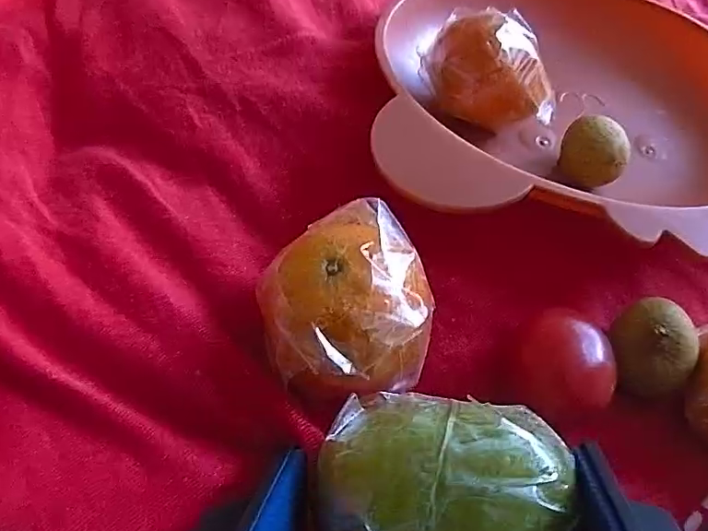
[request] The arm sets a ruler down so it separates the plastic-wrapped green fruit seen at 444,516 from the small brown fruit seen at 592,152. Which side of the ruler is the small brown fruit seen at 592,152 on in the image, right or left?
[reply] Right
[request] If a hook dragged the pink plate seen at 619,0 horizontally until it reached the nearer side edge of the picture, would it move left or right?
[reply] Right
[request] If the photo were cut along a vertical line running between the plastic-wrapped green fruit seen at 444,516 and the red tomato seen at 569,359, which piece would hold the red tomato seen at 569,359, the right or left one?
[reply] Right
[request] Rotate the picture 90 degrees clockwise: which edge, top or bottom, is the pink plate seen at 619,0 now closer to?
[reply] Bottom
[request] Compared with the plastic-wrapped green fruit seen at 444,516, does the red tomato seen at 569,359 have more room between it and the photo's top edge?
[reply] No
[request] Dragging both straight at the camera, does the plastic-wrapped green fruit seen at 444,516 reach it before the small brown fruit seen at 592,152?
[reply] Yes
